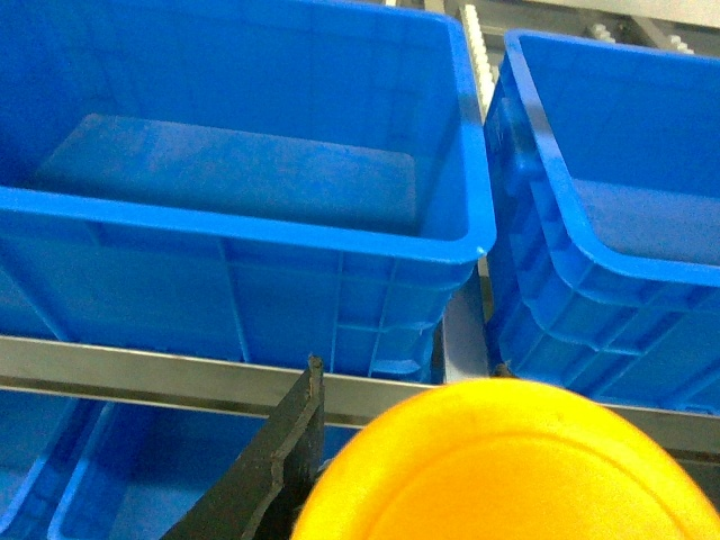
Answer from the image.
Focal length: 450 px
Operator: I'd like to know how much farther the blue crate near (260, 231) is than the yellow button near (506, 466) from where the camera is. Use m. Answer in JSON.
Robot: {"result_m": 0.161}
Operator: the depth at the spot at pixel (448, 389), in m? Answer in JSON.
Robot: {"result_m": 0.076}
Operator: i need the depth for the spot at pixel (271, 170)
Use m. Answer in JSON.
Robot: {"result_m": 0.506}
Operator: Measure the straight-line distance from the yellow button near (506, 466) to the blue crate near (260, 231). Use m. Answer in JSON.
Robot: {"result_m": 0.184}
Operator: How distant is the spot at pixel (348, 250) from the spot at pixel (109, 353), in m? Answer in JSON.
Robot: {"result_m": 0.220}
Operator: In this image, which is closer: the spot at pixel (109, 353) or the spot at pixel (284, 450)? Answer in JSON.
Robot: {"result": "spot at pixel (284, 450)"}
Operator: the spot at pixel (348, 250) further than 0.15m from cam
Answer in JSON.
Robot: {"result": true}
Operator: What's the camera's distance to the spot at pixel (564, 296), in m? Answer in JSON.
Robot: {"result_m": 0.275}
